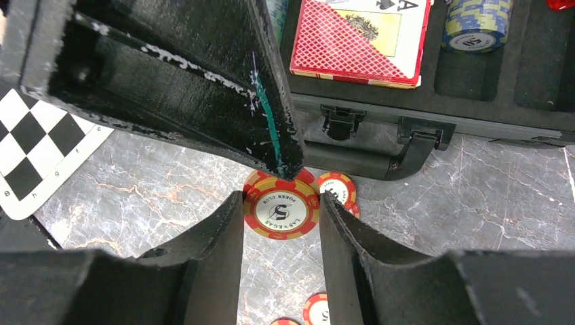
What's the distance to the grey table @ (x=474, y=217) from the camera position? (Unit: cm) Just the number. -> 25.1
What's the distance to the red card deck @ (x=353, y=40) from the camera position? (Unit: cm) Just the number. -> 20.9
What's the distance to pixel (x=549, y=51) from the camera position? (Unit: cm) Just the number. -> 21.5
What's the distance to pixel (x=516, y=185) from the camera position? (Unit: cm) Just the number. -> 24.6
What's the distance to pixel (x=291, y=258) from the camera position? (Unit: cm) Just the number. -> 27.8
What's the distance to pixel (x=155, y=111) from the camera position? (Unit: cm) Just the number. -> 9.1
